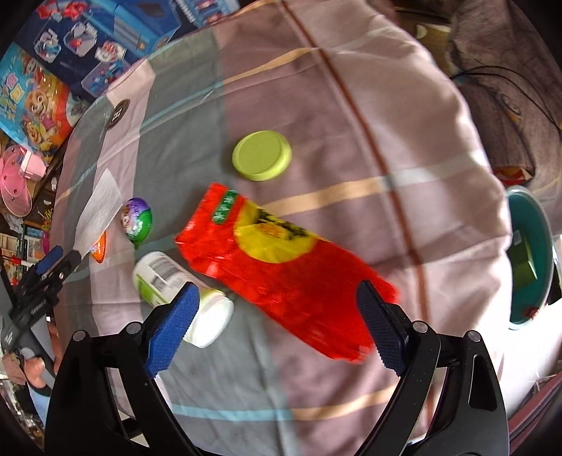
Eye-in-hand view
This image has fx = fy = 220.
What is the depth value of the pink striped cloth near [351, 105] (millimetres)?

202 millimetres

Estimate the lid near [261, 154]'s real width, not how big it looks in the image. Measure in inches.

2.3 inches

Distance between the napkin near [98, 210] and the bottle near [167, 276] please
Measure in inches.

9.0 inches

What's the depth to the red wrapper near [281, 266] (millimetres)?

180 millimetres

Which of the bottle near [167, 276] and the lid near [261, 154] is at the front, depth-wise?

the bottle

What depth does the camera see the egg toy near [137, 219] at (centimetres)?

21.6 centimetres

